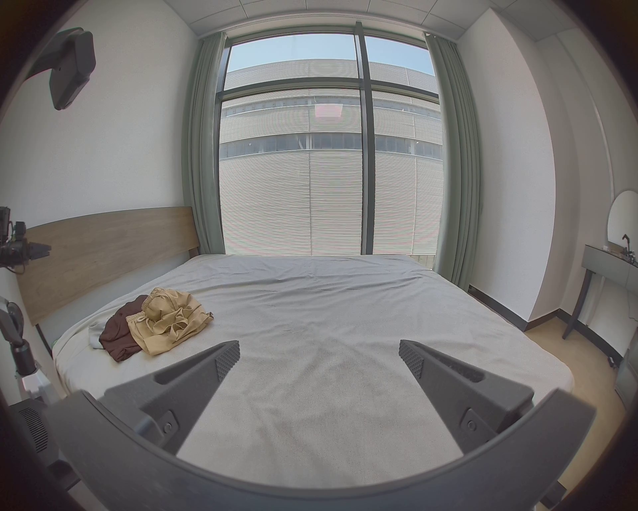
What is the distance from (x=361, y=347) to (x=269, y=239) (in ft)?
4.485

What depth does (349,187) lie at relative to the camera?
149.4 cm

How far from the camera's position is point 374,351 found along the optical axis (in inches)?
17.10

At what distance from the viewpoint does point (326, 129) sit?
1364 mm

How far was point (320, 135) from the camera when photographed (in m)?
1.378

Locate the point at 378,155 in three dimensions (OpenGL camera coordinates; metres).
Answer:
(0.514, 0.854, -1.320)

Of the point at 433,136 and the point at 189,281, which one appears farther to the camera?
the point at 433,136

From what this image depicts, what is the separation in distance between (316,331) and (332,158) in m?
1.438

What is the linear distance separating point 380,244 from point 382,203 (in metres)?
0.363

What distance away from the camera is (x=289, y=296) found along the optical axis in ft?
2.523

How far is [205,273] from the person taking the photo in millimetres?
1039

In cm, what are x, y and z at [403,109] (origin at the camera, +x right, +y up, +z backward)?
(78.6, 134.2, -120.4)

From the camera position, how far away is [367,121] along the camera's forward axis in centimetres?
121.6

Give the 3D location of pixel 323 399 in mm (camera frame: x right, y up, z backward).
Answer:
(10, -311, -307)

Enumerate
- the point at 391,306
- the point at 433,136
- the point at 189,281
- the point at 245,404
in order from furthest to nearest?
1. the point at 433,136
2. the point at 189,281
3. the point at 391,306
4. the point at 245,404

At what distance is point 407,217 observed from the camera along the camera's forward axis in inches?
56.29

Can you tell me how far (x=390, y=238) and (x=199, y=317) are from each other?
1487 mm

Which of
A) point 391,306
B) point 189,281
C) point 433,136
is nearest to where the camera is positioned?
point 391,306

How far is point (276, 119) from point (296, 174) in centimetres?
58.5

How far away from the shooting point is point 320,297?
766mm

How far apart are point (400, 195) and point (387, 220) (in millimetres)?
252

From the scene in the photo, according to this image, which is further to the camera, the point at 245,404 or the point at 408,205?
the point at 408,205
